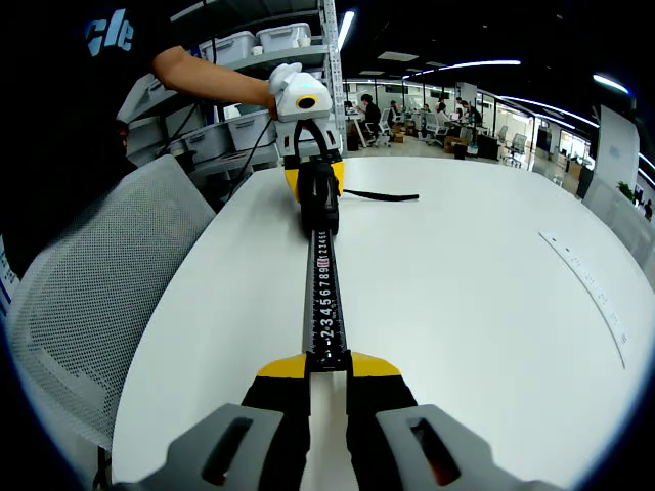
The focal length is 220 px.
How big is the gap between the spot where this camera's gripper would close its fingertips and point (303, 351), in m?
0.039

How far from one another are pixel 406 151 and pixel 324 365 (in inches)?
168.16

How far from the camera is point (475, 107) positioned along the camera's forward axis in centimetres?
347.5

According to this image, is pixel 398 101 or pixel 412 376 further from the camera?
pixel 398 101

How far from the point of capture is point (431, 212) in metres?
0.306

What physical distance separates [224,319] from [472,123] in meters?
5.595

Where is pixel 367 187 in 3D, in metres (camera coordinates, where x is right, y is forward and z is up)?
(0.070, 0.393, 0.124)

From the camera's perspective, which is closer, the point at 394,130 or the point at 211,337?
the point at 211,337

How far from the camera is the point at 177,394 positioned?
0.115 meters

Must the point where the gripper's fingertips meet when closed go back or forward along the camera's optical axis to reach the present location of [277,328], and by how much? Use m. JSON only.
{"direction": "forward", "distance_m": 0.046}

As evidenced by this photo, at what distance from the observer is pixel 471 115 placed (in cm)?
347.8

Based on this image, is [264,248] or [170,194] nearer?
[264,248]

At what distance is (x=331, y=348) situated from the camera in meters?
0.122

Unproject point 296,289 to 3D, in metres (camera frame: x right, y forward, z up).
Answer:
(-0.034, 0.206, -0.036)

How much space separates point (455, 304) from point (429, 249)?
83 millimetres

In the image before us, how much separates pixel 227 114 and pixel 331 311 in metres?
3.246

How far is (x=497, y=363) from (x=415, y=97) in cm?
663.4

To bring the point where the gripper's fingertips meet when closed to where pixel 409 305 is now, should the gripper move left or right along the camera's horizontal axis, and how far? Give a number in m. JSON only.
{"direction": "right", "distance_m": 0.065}

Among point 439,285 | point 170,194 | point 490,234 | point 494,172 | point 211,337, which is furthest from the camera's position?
point 494,172

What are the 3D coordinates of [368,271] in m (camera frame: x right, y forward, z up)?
(0.038, 0.217, -0.019)

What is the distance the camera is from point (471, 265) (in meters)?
0.208

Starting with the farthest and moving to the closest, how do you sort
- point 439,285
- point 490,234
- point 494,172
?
point 494,172, point 490,234, point 439,285

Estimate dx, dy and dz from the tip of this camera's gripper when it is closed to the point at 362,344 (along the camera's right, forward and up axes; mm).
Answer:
(20, 29, -8)

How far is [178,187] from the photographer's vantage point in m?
0.310

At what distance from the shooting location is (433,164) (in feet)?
1.742

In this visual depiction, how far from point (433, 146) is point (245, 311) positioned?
5.224 metres

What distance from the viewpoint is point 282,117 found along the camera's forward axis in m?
0.248
